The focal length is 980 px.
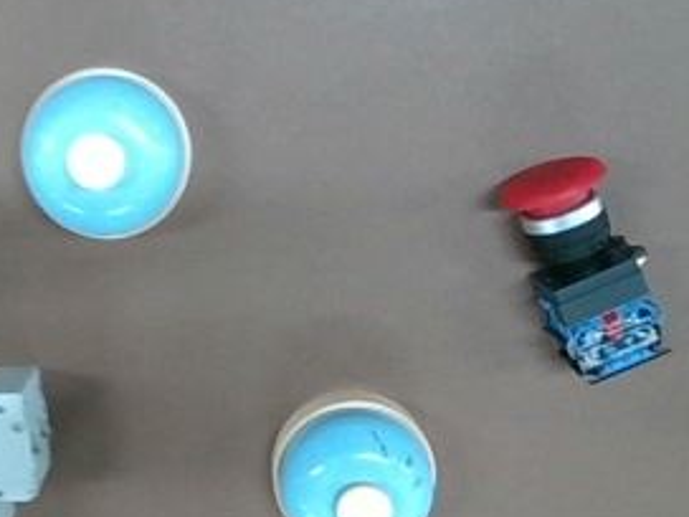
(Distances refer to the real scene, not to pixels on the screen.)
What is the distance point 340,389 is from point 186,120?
12.3cm

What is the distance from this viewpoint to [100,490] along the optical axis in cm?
39.4

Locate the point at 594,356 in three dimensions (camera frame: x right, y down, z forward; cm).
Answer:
(9.0, 3.6, 37.7)

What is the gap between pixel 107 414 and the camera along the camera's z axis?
1.273 ft

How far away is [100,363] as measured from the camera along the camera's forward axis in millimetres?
384

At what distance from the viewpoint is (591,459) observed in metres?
0.416

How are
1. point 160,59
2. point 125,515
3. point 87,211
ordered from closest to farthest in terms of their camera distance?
point 87,211 → point 160,59 → point 125,515

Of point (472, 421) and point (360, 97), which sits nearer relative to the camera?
point (360, 97)

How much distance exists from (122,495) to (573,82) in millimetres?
240

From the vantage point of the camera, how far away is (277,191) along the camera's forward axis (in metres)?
0.380

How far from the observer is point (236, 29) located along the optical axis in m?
0.366

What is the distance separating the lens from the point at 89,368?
1.259ft

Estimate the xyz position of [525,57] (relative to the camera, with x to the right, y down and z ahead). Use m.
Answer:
(0.066, -0.075, 0.381)

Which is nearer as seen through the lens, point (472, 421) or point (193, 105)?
point (193, 105)

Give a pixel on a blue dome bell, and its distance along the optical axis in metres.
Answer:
(350,480), 0.366 metres

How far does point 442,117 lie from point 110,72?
0.415ft

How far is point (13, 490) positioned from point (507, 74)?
0.242 meters

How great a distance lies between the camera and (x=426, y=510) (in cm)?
38.3
